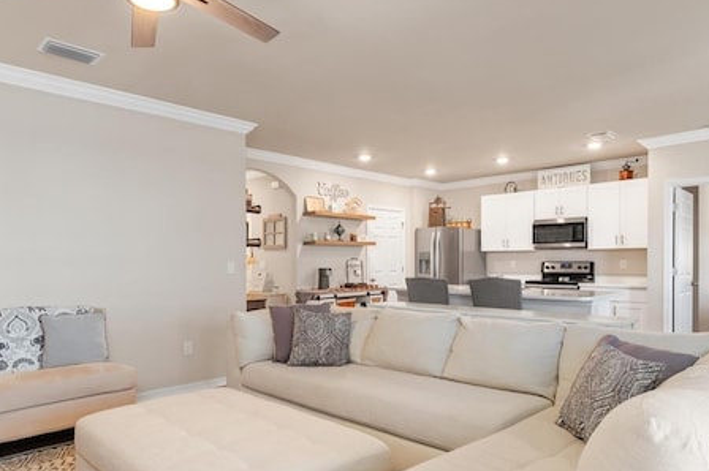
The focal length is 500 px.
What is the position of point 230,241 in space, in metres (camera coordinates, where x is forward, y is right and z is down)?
(4.90, -1.21, 0.06)

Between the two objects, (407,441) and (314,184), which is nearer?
(407,441)

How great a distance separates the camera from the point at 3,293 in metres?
3.58

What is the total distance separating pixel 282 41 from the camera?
3.13 meters

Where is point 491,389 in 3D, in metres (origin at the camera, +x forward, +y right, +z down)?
(2.63, 0.74, 0.84)

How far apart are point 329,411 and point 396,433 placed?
493 mm

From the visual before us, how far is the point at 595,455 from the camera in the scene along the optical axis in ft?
3.66

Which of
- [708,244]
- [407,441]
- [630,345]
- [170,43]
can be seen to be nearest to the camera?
[630,345]

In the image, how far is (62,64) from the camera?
355 centimetres

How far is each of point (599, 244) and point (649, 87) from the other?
2828mm

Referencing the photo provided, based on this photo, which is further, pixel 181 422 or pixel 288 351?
pixel 288 351

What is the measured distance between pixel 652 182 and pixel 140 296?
17.4 ft

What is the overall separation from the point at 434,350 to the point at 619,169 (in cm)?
480

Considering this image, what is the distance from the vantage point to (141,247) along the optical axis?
4.29m

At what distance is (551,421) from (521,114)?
123 inches

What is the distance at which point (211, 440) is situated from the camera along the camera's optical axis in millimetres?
1982

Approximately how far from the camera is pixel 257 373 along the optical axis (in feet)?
10.9

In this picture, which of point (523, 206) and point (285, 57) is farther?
point (523, 206)

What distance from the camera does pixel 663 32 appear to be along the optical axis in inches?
116

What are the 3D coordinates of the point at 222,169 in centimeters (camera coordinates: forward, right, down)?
(486, -126, -62)

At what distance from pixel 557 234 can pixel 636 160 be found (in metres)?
1.30

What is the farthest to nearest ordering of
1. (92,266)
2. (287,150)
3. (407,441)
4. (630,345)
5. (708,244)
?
(708,244)
(287,150)
(92,266)
(407,441)
(630,345)

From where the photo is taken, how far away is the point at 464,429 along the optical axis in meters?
2.22
